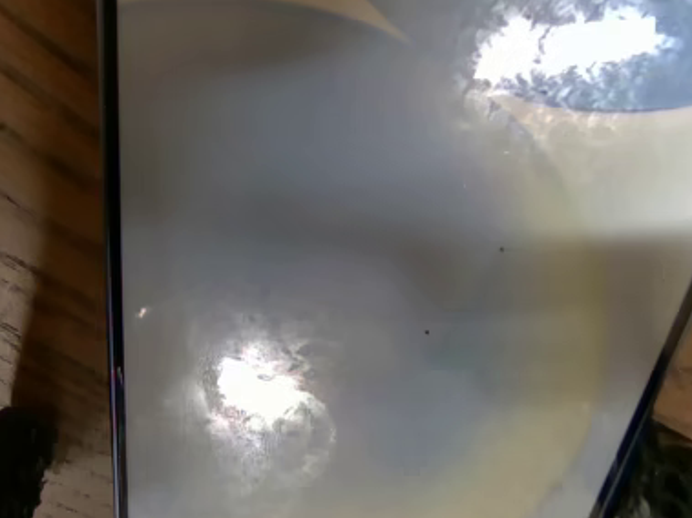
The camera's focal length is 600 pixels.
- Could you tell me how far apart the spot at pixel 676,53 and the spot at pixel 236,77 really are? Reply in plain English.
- Roughly 5.3 cm.
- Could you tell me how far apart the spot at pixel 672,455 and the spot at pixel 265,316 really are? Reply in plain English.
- Roughly 5.9 cm.
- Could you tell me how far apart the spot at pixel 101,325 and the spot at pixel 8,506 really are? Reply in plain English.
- Roughly 3.0 cm.
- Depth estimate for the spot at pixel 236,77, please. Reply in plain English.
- That's 7.0 cm.
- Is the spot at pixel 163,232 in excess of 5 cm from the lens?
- Yep
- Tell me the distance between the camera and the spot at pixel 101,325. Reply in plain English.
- Maybe 8.7 cm.
